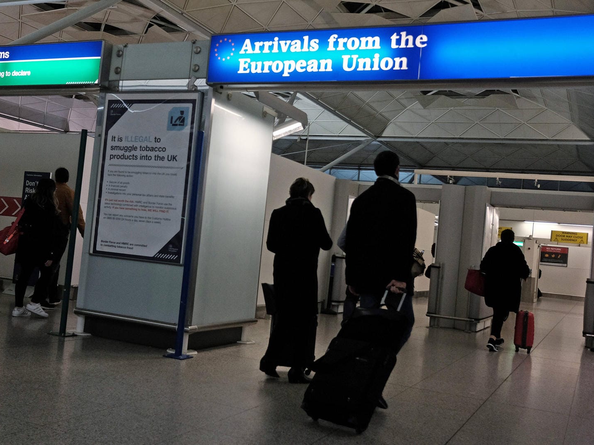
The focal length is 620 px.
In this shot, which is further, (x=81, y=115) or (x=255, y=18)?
(x=81, y=115)

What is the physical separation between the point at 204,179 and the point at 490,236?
7604mm

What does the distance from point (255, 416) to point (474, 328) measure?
7464mm

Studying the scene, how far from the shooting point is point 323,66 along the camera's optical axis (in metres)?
5.20

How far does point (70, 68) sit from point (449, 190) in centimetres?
691

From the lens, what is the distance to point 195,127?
5.76 meters

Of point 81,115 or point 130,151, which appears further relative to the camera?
point 81,115

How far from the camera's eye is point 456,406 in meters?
4.61

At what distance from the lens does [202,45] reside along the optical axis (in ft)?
19.2

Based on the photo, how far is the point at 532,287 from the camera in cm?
2185

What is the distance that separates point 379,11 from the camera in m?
15.5

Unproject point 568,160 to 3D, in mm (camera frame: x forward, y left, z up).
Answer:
(28173, -12242, 2818)

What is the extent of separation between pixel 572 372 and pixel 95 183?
18.3 feet

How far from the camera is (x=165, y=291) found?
5.81 m

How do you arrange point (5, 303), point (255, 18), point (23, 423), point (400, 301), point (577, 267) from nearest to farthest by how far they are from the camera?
point (23, 423) → point (400, 301) → point (5, 303) → point (255, 18) → point (577, 267)

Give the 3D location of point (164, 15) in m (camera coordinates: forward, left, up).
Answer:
(14.71, 3.15, 4.94)

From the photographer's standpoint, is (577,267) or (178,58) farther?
(577,267)

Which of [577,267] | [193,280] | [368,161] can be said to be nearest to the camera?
[193,280]

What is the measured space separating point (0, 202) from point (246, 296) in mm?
5726

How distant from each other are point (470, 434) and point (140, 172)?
12.4 feet

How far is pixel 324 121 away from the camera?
2445 centimetres

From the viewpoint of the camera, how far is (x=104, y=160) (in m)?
6.12

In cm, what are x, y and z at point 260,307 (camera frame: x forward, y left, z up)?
(966, 56, -132)
